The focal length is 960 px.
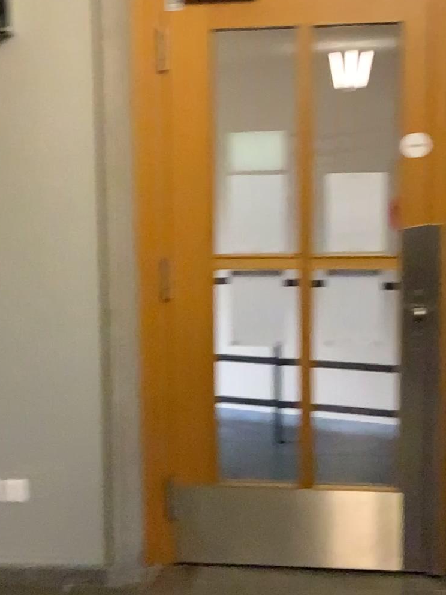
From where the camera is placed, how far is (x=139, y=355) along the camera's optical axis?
3.71 metres

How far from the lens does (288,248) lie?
3.65 metres

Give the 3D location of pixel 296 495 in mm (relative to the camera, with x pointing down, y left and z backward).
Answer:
(759, -282, -3722)

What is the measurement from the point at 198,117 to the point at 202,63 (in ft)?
0.66

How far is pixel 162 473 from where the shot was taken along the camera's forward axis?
12.4 feet

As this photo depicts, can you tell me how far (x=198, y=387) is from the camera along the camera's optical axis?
370 centimetres

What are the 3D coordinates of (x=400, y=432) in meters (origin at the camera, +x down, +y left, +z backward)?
(0.51, -0.67, -3.69)

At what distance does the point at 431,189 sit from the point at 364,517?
1277mm

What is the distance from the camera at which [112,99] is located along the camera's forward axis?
11.4 feet

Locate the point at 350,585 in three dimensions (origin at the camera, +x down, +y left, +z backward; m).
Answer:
(1.07, -0.47, -3.62)

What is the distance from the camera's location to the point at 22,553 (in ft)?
12.2

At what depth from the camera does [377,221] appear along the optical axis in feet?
11.7

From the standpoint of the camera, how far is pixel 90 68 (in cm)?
342

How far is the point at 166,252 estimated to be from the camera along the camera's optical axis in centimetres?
365
